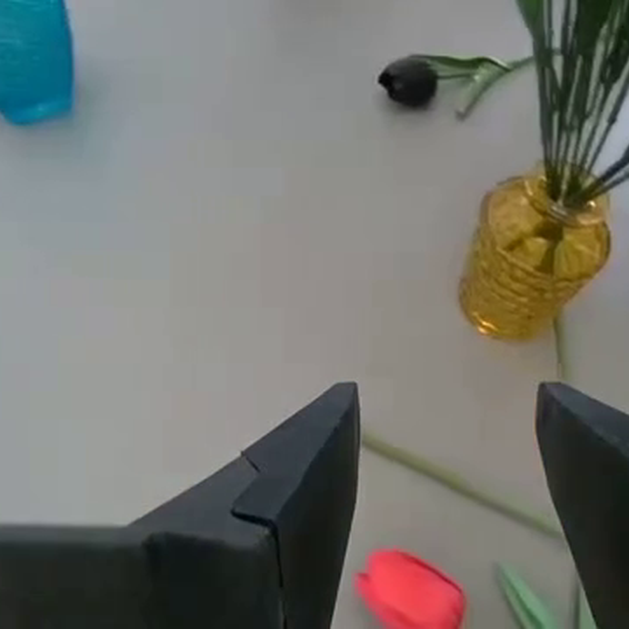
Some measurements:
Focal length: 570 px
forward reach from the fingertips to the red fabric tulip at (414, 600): 8 cm
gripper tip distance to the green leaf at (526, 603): 19 cm
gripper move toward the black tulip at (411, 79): left 0 cm / up 8 cm / forward 38 cm
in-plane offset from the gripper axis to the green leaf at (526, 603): right 5 cm / down 16 cm
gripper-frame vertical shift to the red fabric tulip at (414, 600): down 13 cm
